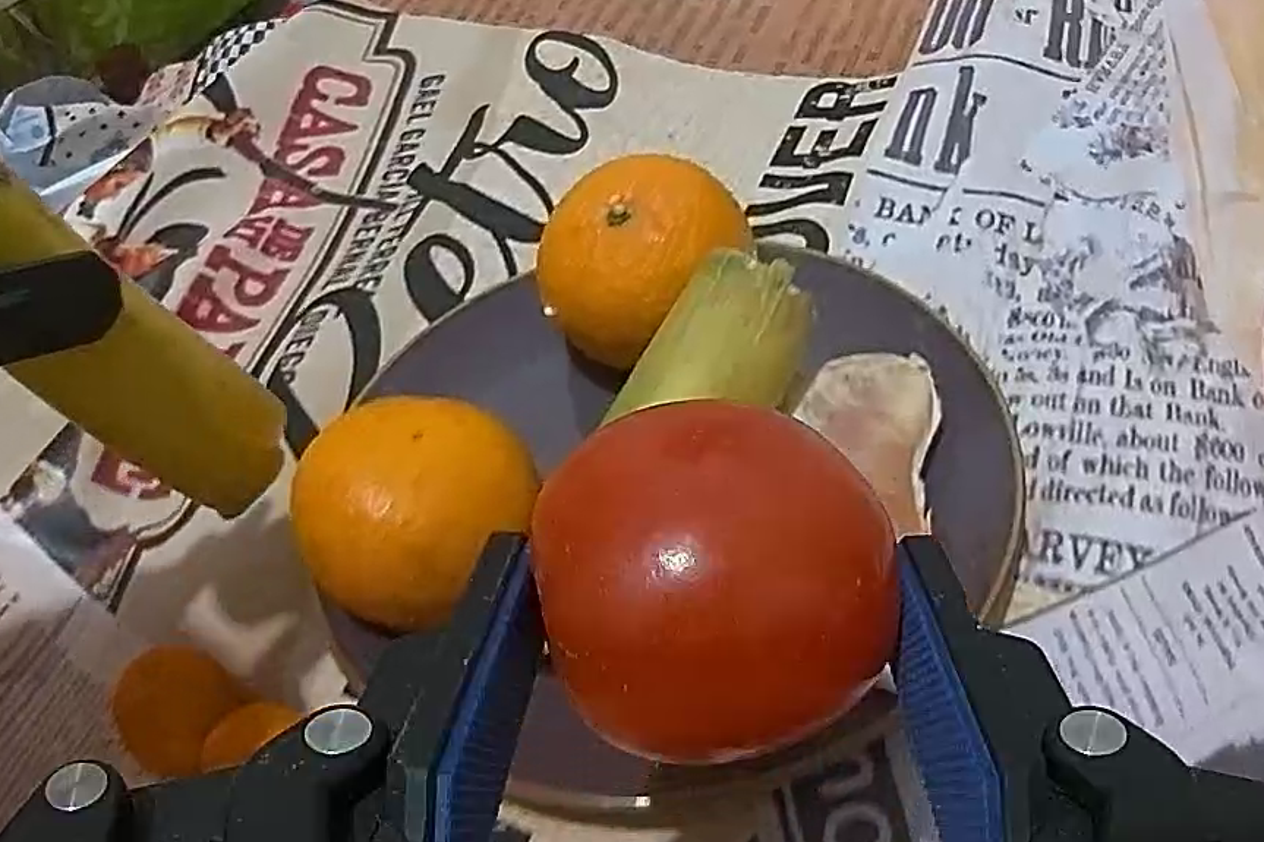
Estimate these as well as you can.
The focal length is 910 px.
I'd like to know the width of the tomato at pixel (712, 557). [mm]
About 42 mm
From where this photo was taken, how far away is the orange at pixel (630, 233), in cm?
About 25.4 cm
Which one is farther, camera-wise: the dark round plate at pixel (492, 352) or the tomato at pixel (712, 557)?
The dark round plate
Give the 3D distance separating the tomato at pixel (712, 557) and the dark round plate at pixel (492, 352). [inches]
About 8.0 in
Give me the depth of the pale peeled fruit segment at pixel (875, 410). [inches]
About 9.3 in
